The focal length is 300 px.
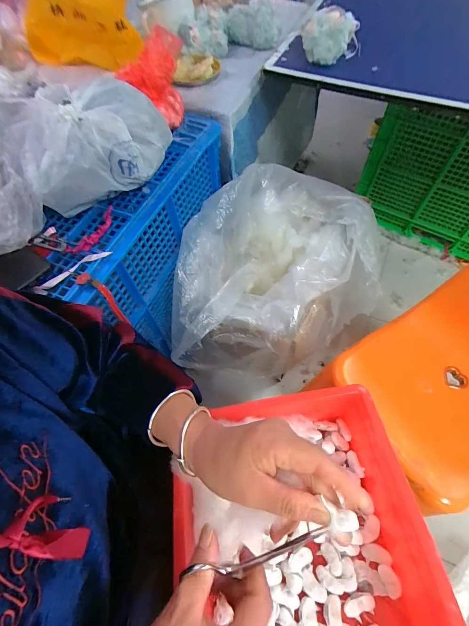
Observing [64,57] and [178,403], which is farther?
[64,57]

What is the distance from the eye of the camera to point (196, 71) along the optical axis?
77.8cm

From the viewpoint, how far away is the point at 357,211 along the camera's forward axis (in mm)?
722

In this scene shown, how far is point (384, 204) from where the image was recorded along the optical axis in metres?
1.13

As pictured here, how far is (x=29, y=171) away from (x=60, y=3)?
0.38m

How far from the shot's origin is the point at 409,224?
1128 mm

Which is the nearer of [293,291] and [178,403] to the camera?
[178,403]

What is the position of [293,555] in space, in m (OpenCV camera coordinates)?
(0.068, 0.282, 0.325)

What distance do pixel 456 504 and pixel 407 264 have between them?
0.89m

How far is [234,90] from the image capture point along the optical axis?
74.5 centimetres

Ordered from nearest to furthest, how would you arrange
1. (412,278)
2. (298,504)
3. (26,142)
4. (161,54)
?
(298,504) → (26,142) → (161,54) → (412,278)

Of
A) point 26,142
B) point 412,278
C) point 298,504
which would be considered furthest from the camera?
point 412,278

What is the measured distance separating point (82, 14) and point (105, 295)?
21.07 inches

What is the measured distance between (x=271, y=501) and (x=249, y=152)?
34.11 inches

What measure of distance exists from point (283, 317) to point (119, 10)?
2.067ft

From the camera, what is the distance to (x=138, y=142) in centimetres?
50.0

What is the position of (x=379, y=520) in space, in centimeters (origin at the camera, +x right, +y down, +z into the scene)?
(17.6, 25.3, 34.4)

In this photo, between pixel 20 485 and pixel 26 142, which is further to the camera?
pixel 26 142

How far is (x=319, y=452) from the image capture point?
0.22 m

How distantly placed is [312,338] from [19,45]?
36.31 inches

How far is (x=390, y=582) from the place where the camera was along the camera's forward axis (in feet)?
1.01

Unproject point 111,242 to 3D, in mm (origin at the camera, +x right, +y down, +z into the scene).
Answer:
(-202, -114, 507)

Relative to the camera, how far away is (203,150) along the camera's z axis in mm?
650
